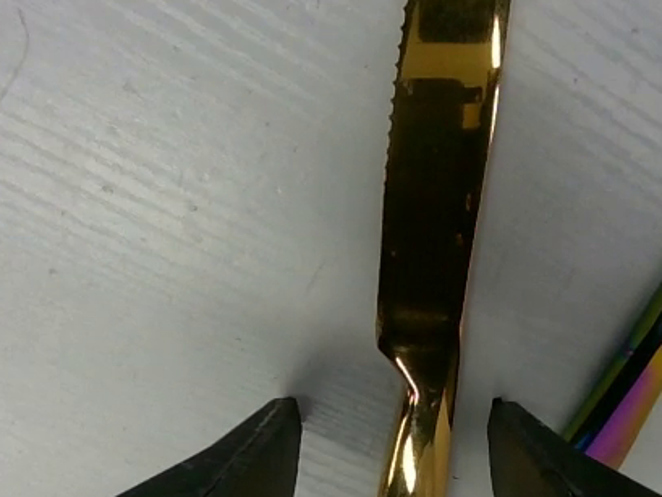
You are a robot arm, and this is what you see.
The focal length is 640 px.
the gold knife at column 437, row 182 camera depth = 12cm.
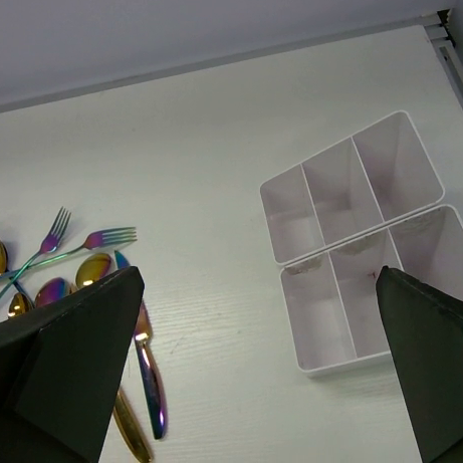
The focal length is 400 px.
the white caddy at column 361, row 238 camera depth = 33cm.
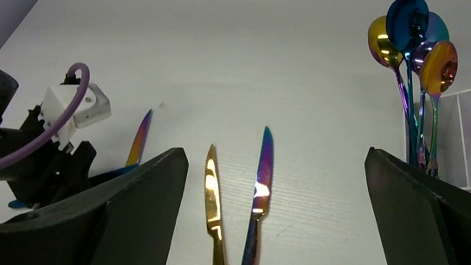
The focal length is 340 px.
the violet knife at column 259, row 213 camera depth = 40cm.
